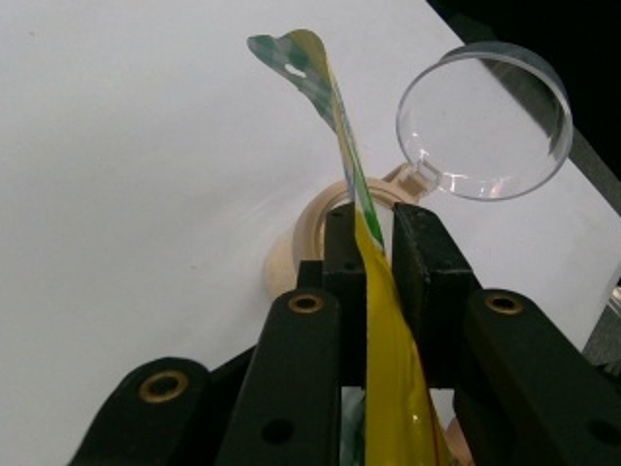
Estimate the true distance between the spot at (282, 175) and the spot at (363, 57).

about 0.144 m

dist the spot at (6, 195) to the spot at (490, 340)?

about 0.286 m

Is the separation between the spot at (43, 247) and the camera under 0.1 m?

no

